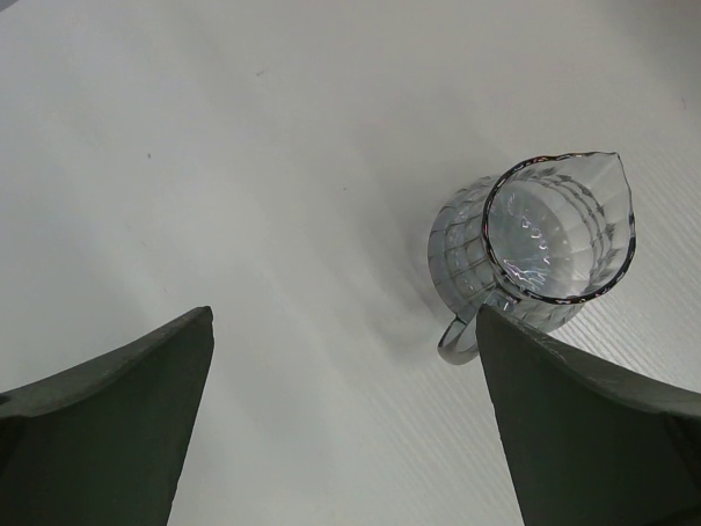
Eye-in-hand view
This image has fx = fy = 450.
(1) What's the distance to point <294, 403> from the camera position?
Solution: 0.304 metres
(2) nearer the camera? the jug at <542, 241> or point <467, 223>
Solution: point <467, 223>
(3) Which is at less depth: point <572, 302> or point <126, 328>?
Solution: point <572, 302>
(4) dist point <294, 403> to the jug at <542, 241>?
Solution: 0.204 metres
(5) Let me know the depth of point <234, 150>.
Solution: 0.336 metres
(6) I want to know how far point <334, 355> is from the camera.
Solution: 0.308 metres
